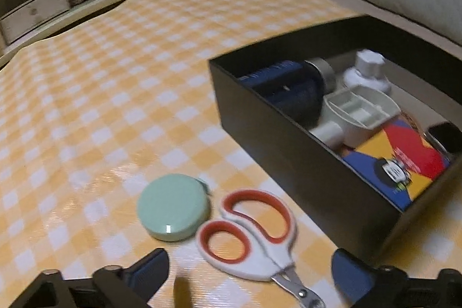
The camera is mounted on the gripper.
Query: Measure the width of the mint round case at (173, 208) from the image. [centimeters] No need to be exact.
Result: Roughly 5 cm
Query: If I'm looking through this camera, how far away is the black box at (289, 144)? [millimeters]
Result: Roughly 161 mm
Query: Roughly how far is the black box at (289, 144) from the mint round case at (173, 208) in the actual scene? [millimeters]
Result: Roughly 84 mm
